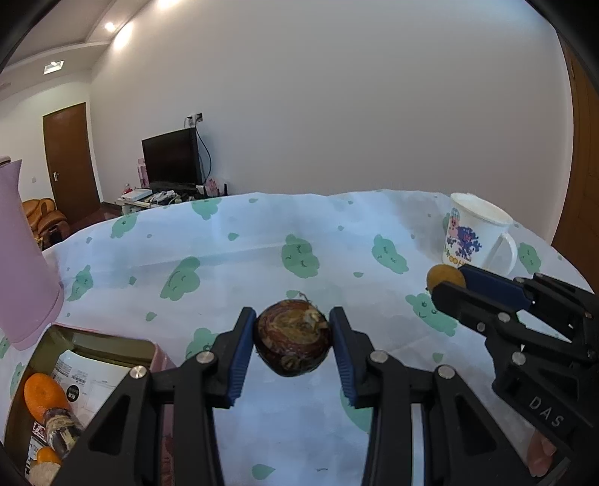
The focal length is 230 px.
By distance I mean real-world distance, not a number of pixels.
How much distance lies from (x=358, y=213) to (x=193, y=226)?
0.23 meters

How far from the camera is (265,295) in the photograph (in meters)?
0.23

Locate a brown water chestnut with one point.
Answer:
(292, 343)

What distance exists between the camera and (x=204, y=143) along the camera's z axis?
1508 mm

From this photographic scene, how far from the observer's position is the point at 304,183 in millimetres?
1345

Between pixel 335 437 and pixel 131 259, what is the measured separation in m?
0.30

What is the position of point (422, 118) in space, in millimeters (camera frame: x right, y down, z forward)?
(609, -625, 903)

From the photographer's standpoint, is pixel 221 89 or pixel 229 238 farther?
pixel 221 89

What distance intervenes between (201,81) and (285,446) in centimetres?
190.1

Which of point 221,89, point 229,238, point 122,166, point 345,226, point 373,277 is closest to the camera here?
point 373,277

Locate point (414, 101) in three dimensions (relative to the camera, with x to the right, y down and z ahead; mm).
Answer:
(568, -710, 879)

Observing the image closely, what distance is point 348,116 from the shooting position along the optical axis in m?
1.06

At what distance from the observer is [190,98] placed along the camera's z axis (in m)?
1.37

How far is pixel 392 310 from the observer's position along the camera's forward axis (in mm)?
208

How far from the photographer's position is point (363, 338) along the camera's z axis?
0.291 feet

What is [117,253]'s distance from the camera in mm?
243

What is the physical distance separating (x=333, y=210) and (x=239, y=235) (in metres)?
0.13

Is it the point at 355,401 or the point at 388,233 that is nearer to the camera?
the point at 355,401

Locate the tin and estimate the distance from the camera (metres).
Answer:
[111, 341], 0.114 metres
